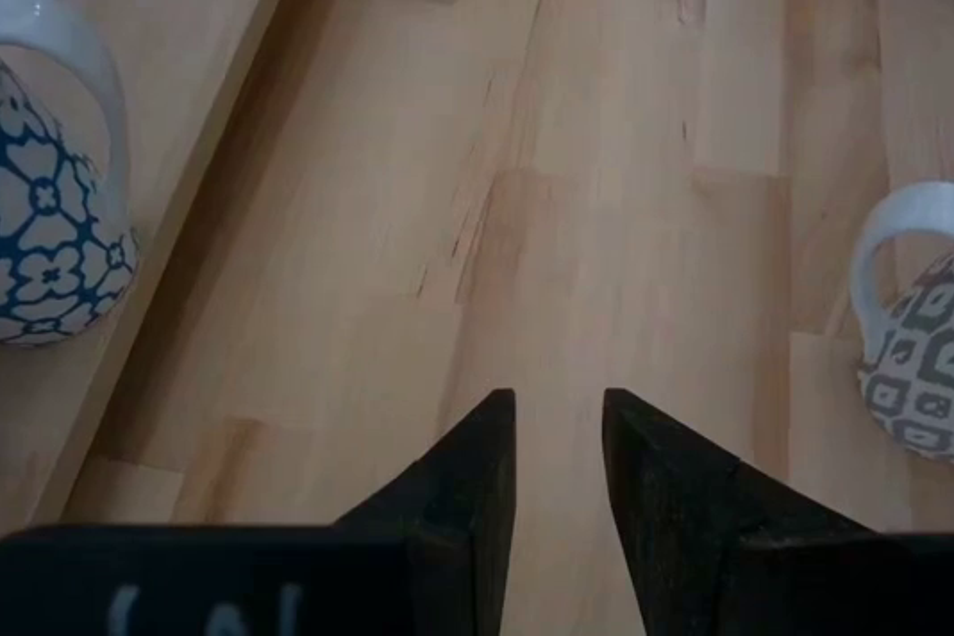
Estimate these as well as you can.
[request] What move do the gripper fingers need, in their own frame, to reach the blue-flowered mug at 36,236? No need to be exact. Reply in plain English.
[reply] Shift 15 cm to the left, 2 cm up and 7 cm forward.
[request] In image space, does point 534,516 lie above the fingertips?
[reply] No.
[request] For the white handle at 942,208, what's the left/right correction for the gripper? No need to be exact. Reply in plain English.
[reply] About 11 cm to the right.
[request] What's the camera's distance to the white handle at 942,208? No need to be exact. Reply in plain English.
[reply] Estimated at 16 cm.
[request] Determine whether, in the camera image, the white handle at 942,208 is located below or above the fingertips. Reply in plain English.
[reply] The white handle at 942,208 appears above the fingertips in the camera image.
